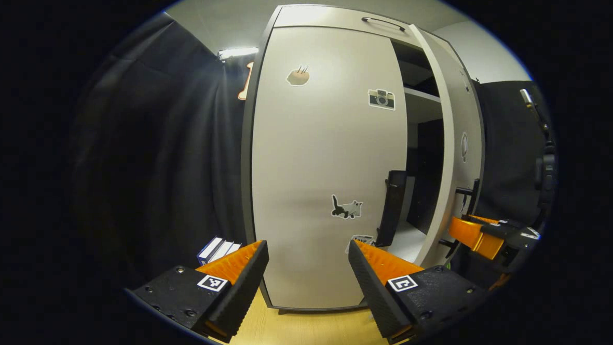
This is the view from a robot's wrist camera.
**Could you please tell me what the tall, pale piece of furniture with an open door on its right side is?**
A cabinet or wardrobe.

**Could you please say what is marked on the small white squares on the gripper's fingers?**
They carry black and white square marker patterns, like fiducial tags.

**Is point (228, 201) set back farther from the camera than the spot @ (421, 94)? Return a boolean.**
True

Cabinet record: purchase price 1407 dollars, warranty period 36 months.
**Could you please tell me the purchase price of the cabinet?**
1407 dollars.

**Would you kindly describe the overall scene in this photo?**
This is a fisheye view from a gripper with two dark jaws and orange parts, facing a tall, pale cabinet. One of the cabinet's doors stands open on the right, and another orange and black device is near it. Dark curtains or panels hang on either side, and the floor is a light wood colour.

